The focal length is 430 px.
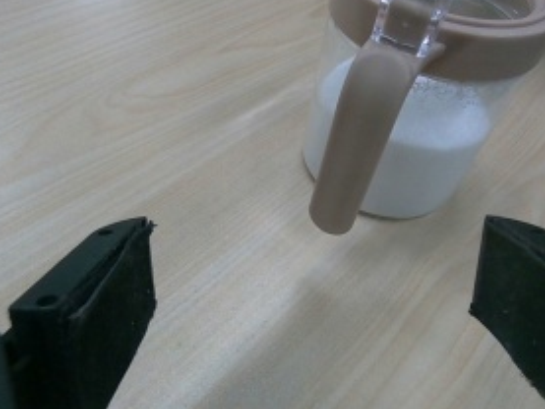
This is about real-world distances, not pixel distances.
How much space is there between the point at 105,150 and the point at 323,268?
4.70 inches

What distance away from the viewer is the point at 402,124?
0.15 meters

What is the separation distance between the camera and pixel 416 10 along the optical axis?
0.11 meters

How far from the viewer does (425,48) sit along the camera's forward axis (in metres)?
0.12

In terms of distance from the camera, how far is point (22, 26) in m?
0.27

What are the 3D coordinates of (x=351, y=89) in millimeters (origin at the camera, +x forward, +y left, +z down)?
(121, -22, -33)

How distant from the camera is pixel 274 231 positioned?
18.7 centimetres

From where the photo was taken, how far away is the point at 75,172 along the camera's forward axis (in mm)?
197

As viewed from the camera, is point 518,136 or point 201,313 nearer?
point 201,313

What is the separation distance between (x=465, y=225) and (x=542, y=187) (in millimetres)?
59

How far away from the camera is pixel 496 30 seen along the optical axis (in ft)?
0.41

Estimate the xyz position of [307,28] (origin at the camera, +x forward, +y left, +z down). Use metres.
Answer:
(0.305, -0.025, -0.126)

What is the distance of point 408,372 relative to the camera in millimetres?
151

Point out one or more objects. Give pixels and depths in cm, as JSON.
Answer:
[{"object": "jar", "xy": [414, 140], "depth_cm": 15.9}]

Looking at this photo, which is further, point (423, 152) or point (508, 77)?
point (423, 152)

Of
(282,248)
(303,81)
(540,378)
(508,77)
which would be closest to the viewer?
(540,378)

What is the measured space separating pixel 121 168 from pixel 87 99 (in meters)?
0.06

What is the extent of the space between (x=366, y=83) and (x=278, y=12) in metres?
0.23
